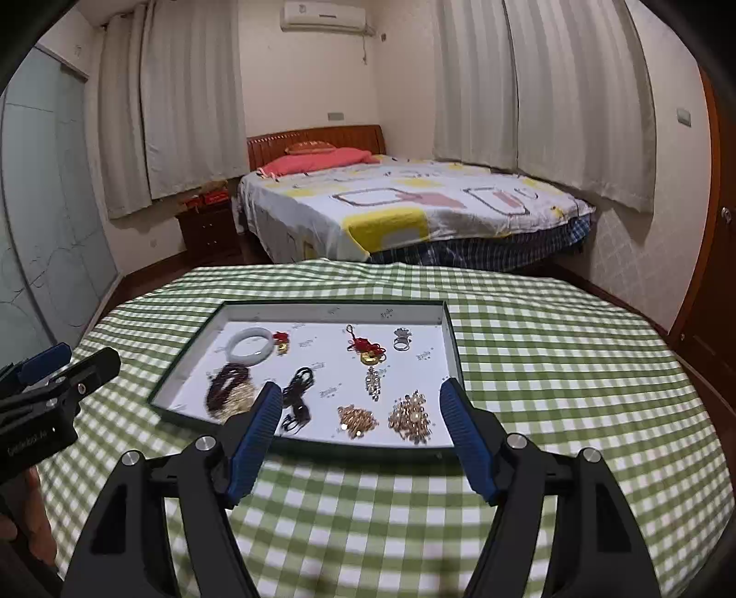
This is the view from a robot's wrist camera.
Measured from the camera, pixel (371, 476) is 8 inches away.
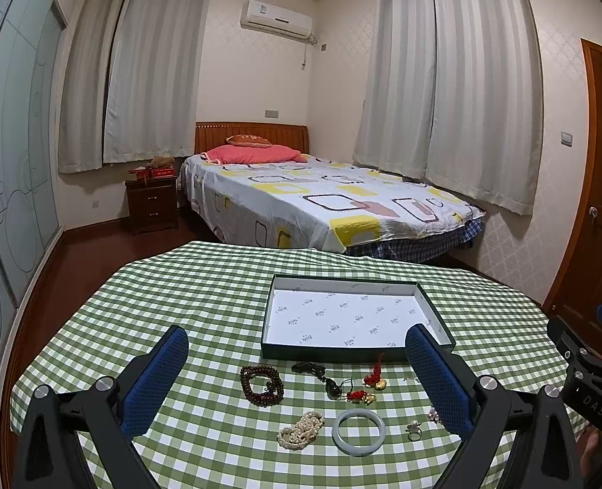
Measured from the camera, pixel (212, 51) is 81 inches away.
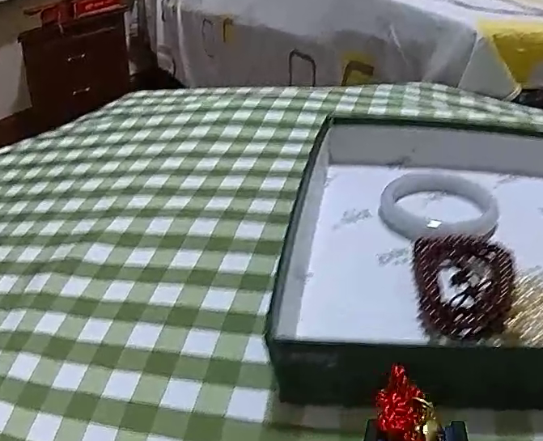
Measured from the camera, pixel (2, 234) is 13 inches away.
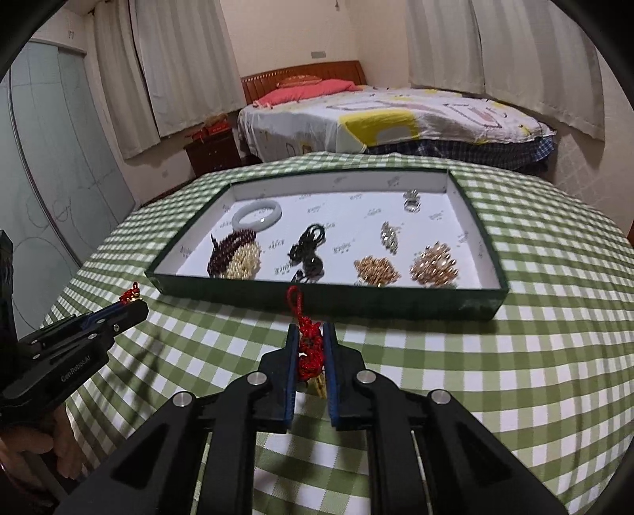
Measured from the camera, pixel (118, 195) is 67 inches away.
